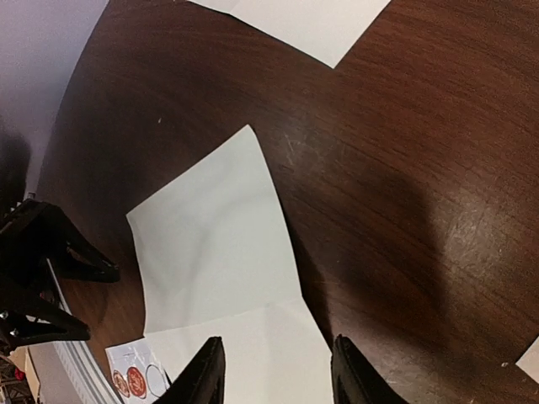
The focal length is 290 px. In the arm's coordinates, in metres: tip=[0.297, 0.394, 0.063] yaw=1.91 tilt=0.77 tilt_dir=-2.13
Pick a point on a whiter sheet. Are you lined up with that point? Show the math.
Whiter sheet: pixel (322, 29)
Going straight down, the gripper lands at: (329, 320)
Offset right in the image: about 0.009 m (measured in the arm's xy plane; from this camera angle, the point appears left of the landing spot)
Offset up in the image: about 0.167 m
Image right, in the arm's axes = (cos(yaw), sin(yaw)) = (cos(1.91), sin(1.91)) = (-0.333, 0.943)
Image up, in the arm's axes = (-sin(yaw), cos(yaw)) = (-0.943, -0.333)
Move = offset right * image right + offset up * image up = 0.009 * (-0.333, 0.943) + 0.167 * (-0.943, -0.333) = (-0.160, -0.047) m
New position = tip + move = (0.297, 0.394) + (-0.160, -0.047) = (0.137, 0.347) m
Distance to move = sqrt((-0.160)^2 + (-0.047)^2) = 0.167 m
Lined up (within 0.02 m)? 0.167 >= 0.02, so no
